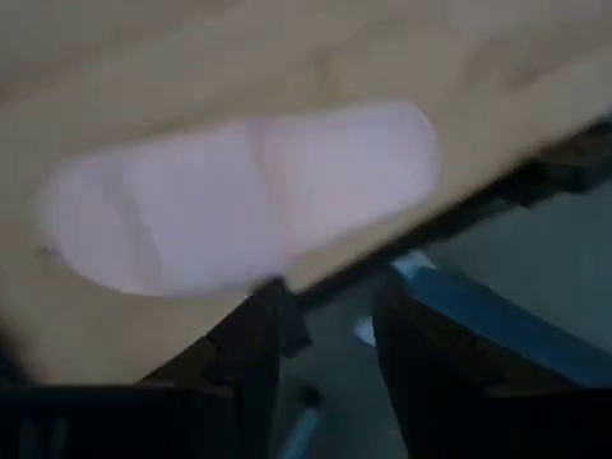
the pink slide actual length ... 26.7 centimeters
depth at the pink slide ... 28.3 centimeters
width (the pink slide) ... 11.2 centimeters
